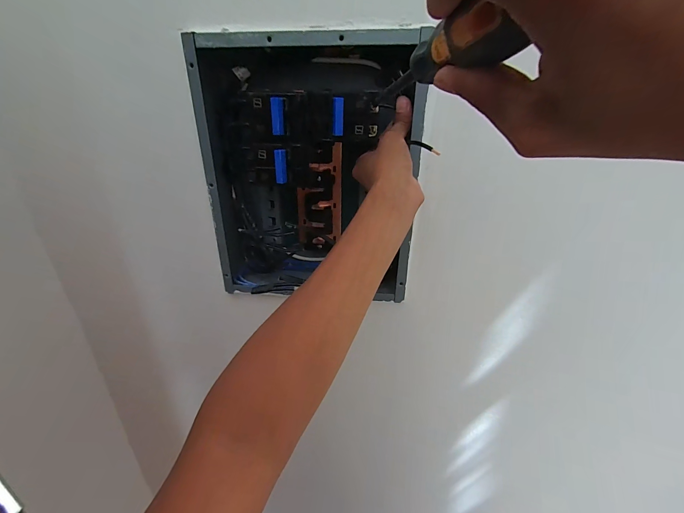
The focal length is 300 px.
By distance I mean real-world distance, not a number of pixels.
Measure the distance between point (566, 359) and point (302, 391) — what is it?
180.2 cm

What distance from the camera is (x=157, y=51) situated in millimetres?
484

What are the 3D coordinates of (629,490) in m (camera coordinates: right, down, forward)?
(1.200, 0.976, 1.260)

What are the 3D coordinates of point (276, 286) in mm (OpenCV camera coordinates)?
(-70, 32, 325)

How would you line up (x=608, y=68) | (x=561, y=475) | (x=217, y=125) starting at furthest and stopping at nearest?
1. (x=561, y=475)
2. (x=217, y=125)
3. (x=608, y=68)

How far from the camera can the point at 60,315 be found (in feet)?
1.741

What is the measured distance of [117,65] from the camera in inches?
17.81

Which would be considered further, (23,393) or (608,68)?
(23,393)

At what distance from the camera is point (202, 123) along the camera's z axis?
1.116 feet

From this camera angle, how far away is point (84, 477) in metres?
0.527

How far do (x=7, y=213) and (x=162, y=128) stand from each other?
264 mm

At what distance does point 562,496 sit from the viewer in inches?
53.82

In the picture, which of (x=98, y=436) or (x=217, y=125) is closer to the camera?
(x=217, y=125)

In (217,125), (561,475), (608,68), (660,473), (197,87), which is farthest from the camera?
(561,475)

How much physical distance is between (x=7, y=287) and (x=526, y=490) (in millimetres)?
1971

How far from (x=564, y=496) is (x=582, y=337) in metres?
0.727

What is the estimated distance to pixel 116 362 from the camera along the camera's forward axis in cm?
54.7

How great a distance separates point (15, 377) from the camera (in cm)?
45.9

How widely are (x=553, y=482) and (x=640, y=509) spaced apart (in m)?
0.288

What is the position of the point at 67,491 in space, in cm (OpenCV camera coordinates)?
(-45.7, 39.1, 50.3)

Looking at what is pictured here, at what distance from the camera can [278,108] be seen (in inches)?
12.22

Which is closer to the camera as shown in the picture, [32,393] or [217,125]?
[217,125]

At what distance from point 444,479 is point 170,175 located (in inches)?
30.01
